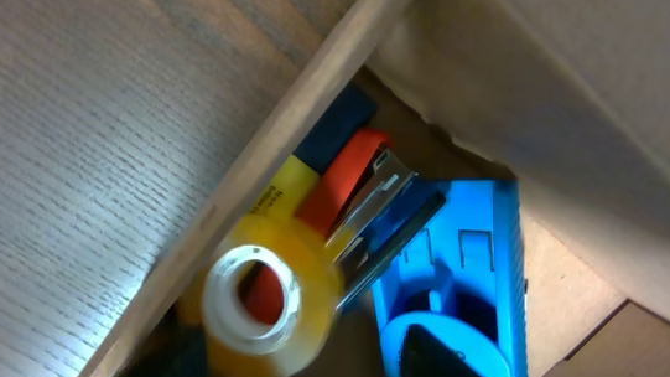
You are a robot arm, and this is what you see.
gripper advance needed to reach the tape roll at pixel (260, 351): 3.3 cm.
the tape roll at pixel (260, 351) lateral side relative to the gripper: Left.
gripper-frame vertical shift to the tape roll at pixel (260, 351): Down by 3.7 cm.
